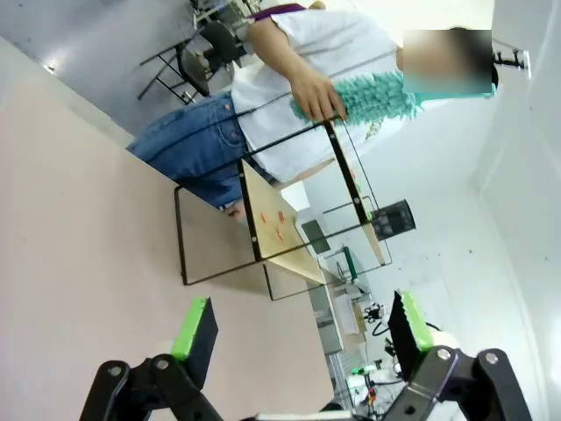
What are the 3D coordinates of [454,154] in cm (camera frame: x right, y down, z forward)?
(170.9, -59.9, 278.8)

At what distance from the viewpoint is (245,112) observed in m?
0.812

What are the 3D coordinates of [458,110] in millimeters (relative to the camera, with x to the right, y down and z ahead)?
(1447, -852, 2220)

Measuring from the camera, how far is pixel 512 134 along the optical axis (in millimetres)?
2053

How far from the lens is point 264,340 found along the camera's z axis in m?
0.756

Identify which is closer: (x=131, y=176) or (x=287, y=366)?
(x=131, y=176)

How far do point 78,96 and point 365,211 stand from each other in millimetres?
1726

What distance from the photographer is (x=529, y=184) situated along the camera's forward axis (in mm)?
2056

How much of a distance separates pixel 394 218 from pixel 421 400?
712mm

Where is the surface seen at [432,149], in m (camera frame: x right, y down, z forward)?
(1.418, -0.618, 2.714)

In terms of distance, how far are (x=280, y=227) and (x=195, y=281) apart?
206 millimetres

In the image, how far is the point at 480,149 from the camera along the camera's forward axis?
2.703 metres

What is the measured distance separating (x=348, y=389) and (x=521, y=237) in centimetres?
222.7

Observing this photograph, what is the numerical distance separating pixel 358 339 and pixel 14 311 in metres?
2.461

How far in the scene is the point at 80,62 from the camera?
1.487 meters

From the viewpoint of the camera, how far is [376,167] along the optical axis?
2.964 metres

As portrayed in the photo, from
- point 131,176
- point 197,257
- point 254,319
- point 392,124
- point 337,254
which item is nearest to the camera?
point 131,176

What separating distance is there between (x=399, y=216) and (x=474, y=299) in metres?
3.140

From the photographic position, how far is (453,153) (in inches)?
109.00

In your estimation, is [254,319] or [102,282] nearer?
[102,282]

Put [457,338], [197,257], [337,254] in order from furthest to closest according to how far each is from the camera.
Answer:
[457,338]
[337,254]
[197,257]

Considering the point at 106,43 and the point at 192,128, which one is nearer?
the point at 192,128

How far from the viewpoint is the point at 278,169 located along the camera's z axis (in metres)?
0.910
